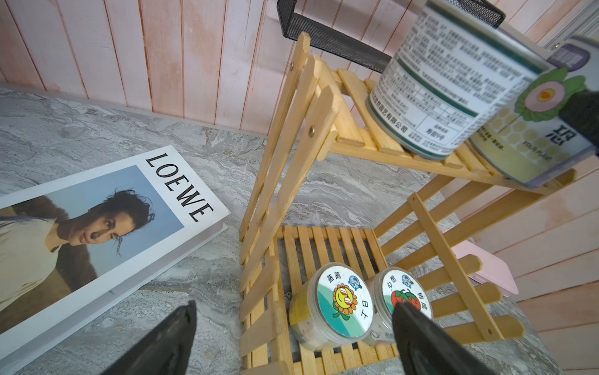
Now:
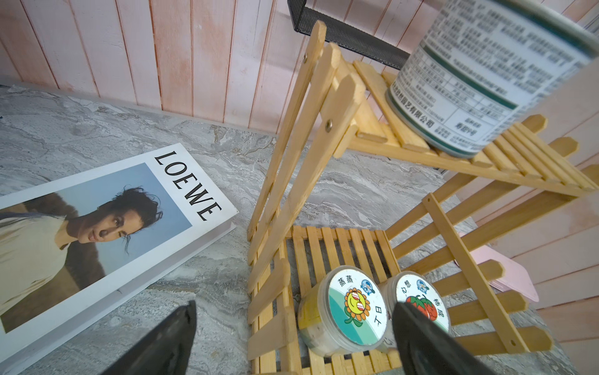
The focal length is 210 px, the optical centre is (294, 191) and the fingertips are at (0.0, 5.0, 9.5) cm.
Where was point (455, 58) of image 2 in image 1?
[423, 71]
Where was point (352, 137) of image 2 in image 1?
[332, 142]
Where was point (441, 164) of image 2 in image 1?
[416, 166]
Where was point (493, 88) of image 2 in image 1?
[456, 98]
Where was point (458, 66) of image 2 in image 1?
[426, 78]
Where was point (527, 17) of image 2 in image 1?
[480, 38]
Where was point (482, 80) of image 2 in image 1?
[446, 91]
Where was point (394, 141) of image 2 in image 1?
[371, 145]
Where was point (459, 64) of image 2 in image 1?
[427, 77]
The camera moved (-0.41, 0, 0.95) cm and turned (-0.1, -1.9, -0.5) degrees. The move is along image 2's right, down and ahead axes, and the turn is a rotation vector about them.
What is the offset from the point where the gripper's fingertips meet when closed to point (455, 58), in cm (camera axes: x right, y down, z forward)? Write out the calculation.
In image 1: (423, 71)
Lens distortion: small
Without the rotation = (423, 71) rotated by (0.1, 1.9, 0.5) degrees = (434, 69)
Disparity in x = 434 − 455 = -21 px
Pixels from centre = 434 − 294 = 140 px
Depth = (focal length × move right − pixels from centre × move ahead) ÷ disparity = (210 × (-0.41) − 140 × 0.95) ÷ (-21) = (-86.1 − 133) ÷ (-21) = -219.1 ÷ (-21) = 10.4 cm
Right of the camera ≈ 8.0 cm
Down from the camera ≈ -6.2 cm
From the fingertips = (right, down, depth) − fingertips = (8.0, -6.2, 10.4) − (0.0, 5.0, 9.5) = (8.0, -11.2, 0.9) cm
Is that point where the fingertips would close? no
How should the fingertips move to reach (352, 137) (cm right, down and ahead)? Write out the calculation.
In image 1: (332, 142)
Lens distortion: small, but non-square pixels can throw off triangulation
Depth by eye ≈ 10.9 cm
Right of the camera ≈ 3.0 cm
Down from the camera ≈ -2.6 cm
From the fingertips = (right, down, depth) − fingertips = (3.0, -2.6, 10.9) − (0.0, 5.0, 9.5) = (3.0, -7.6, 1.4) cm
Is that point where the fingertips would close? no
